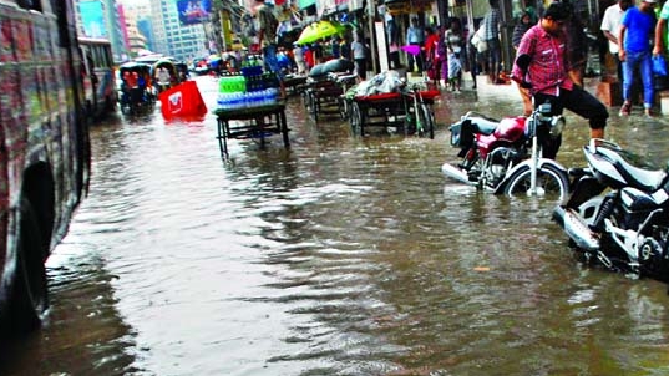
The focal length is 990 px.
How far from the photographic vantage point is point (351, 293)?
6625 mm

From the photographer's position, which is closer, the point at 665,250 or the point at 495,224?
the point at 665,250

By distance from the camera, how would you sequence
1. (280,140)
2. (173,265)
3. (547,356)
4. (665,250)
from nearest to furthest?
1. (547,356)
2. (665,250)
3. (173,265)
4. (280,140)

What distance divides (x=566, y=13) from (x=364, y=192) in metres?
2.96

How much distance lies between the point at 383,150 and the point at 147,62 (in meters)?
31.8

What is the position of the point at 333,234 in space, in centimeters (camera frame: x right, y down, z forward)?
(-1, 42, 878)

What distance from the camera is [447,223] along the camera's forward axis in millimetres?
8738

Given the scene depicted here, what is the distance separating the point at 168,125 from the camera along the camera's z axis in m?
27.2

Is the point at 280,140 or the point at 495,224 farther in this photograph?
the point at 280,140

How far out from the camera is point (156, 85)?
4477cm

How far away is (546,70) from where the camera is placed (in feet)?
32.5

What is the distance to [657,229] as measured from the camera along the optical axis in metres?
5.96

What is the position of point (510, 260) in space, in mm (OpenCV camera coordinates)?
(1276, 529, 7102)

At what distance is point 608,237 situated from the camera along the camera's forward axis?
639cm

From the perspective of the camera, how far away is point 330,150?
52.7ft

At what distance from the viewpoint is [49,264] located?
352 inches

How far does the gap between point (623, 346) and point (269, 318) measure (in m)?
2.25

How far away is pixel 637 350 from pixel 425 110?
37.1 feet

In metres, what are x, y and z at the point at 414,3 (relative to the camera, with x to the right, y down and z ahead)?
(2.92, -6.76, 36.23)

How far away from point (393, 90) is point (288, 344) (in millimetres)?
11006

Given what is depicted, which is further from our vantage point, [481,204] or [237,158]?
[237,158]

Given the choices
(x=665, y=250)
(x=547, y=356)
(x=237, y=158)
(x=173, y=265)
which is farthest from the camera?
(x=237, y=158)

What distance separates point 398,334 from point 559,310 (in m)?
0.98
